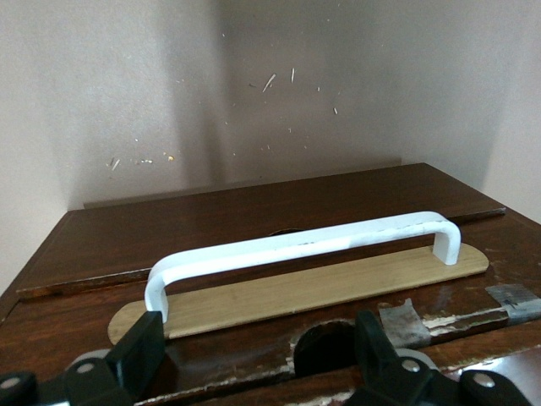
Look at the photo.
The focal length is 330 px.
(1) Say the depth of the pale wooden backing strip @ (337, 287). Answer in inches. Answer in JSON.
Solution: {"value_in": 6.5}
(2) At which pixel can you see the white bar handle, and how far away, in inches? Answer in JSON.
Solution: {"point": [296, 250], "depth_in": 5.9}
